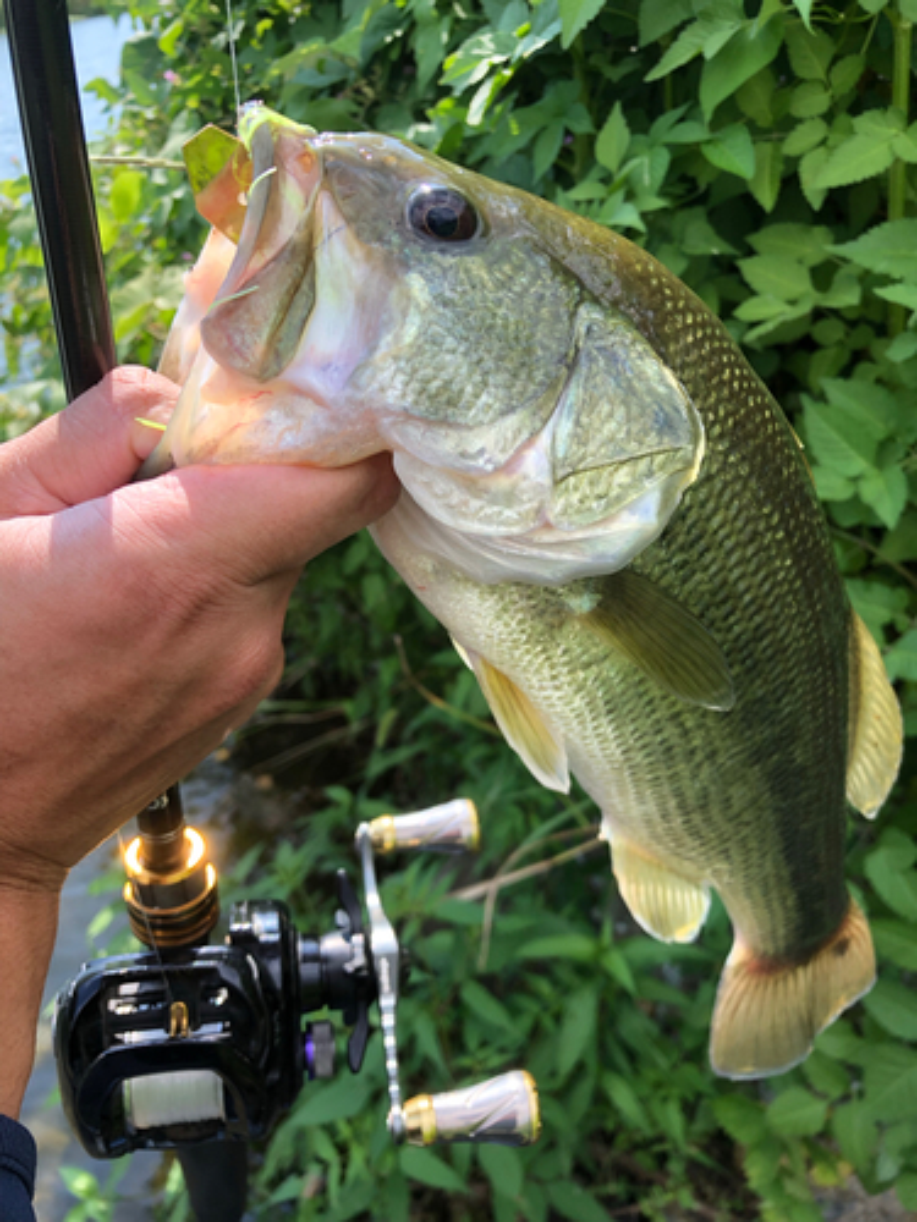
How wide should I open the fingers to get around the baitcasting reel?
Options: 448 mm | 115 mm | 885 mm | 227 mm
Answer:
115 mm
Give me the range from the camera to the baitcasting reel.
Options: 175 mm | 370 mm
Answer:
370 mm
